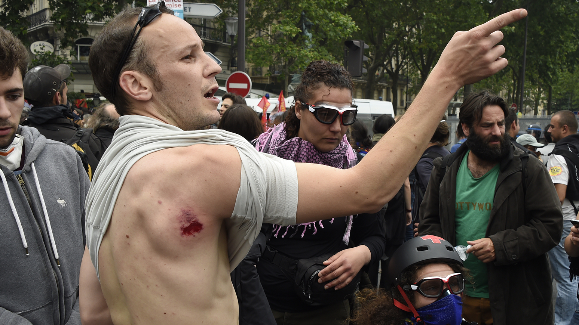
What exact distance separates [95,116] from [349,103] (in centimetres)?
320

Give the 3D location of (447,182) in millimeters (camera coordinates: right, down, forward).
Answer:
(1145, 142, 3640)

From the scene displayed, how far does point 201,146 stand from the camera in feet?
4.17

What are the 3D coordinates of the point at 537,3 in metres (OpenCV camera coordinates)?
(13.45, -8.61, 27.31)

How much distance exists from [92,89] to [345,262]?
37.5 m

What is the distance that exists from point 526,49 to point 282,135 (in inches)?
1177

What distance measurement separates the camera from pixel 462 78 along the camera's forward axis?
4.18 ft

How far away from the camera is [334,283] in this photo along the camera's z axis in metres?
2.61

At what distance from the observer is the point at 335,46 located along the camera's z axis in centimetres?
2986

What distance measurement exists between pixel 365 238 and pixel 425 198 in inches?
41.6

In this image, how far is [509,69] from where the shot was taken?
36.1m

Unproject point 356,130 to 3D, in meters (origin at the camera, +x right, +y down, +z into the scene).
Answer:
(0.94, -0.45, 7.12)

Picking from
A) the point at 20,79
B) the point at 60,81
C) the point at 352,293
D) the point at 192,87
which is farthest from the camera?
the point at 60,81

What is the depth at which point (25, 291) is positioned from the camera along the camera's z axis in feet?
6.96

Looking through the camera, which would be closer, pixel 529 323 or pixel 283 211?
pixel 283 211

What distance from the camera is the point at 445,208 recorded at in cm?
360

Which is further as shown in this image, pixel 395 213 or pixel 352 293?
pixel 395 213

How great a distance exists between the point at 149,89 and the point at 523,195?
2.80 metres

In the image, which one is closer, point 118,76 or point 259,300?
point 118,76

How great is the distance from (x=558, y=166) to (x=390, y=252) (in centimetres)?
296

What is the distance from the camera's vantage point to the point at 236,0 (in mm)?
24484

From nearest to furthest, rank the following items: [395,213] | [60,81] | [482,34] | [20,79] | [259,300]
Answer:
[482,34] < [259,300] < [20,79] < [395,213] < [60,81]

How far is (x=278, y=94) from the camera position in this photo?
3344 centimetres
